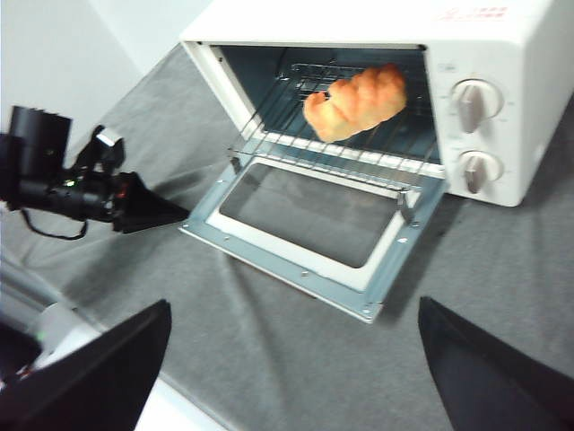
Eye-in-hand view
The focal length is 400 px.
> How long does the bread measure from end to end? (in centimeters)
Approximately 10.5 centimetres
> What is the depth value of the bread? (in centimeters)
Approximately 40.5 centimetres
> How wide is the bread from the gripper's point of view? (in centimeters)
Approximately 5.4 centimetres
